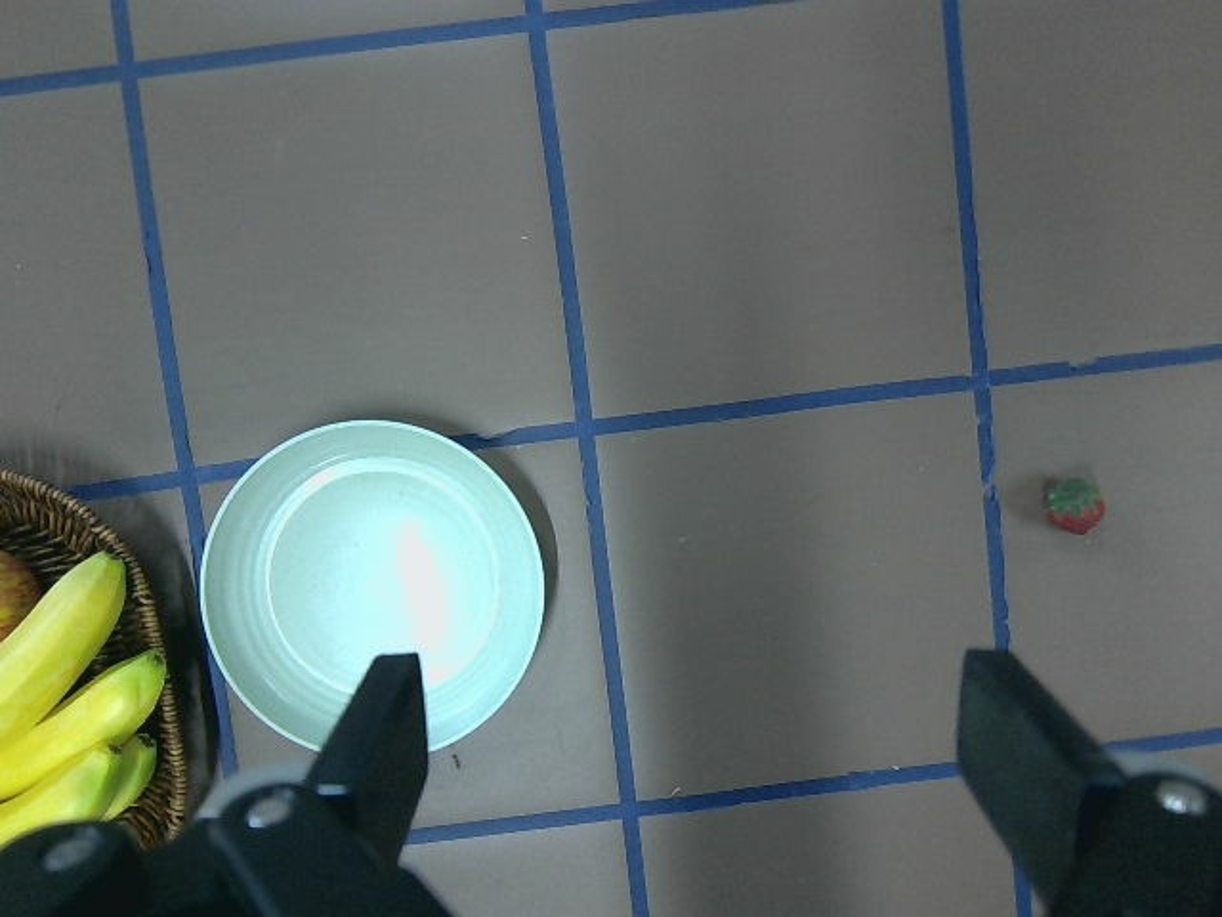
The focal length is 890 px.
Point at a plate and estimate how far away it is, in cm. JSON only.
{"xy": [367, 539], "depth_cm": 52.4}
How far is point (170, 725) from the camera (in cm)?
49.8
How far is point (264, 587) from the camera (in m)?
0.52
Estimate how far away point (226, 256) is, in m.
0.52
